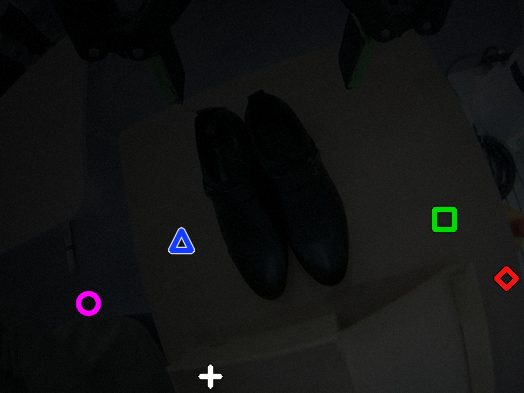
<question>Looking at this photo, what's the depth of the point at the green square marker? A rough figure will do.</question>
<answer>381 mm.</answer>
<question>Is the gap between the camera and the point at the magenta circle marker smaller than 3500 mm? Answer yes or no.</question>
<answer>Yes.</answer>
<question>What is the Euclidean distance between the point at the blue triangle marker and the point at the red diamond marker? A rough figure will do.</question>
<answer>528 mm.</answer>
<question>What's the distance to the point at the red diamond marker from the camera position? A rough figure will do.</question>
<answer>339 mm.</answer>
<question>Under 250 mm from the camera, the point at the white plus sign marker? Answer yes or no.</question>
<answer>No.</answer>
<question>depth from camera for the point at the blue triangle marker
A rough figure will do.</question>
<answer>455 mm.</answer>
